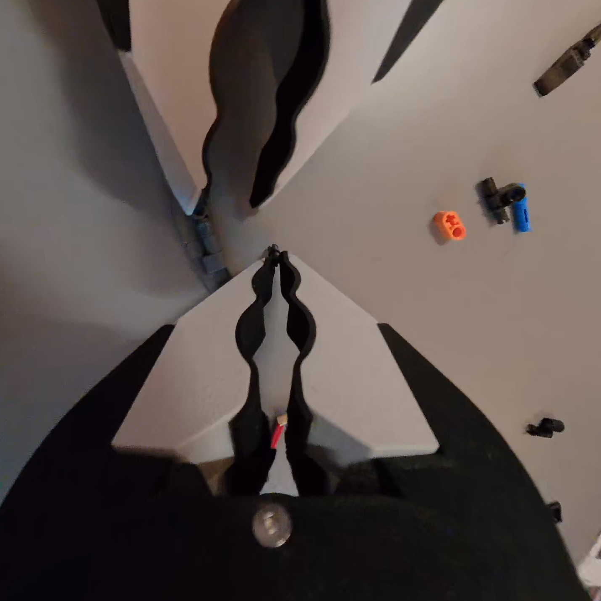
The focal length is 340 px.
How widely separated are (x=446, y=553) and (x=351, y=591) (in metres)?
0.015

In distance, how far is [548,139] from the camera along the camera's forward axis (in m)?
0.170

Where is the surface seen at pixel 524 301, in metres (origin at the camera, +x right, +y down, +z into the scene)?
(0.121, 0.000, 0.196)

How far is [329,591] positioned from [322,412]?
0.030m

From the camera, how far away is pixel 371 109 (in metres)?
0.152

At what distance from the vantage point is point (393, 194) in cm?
16.5

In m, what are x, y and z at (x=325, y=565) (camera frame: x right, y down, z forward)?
(0.003, 0.035, 0.047)

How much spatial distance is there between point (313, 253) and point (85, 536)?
13.8cm

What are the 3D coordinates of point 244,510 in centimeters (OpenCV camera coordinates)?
(-0.9, 3.1, 5.1)

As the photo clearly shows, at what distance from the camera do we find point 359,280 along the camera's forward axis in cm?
17.6

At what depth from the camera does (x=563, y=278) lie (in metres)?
0.195

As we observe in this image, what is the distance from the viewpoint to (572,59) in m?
0.153

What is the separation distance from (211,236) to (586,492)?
29.8 centimetres

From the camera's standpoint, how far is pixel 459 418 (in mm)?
73

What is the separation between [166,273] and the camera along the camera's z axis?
15.7 cm

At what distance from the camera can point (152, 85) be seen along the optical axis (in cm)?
8.0
